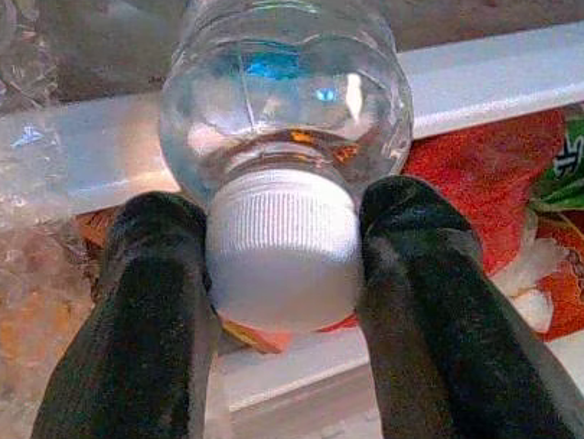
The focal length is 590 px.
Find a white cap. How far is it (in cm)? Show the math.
Position in the image: (284, 269)
Endpoints: (284, 169), (284, 329)
Apparent size = 329 - 169 = 160 px
Actual size ≈ 2.5 cm
Distance = focal length * actual size / apparent size = 590 * 2.5 / 160 = 9.2 cm
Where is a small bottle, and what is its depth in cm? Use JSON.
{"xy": [289, 103], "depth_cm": 10.7}
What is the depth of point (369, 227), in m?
0.089
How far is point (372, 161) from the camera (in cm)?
11.4
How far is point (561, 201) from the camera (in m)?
0.351
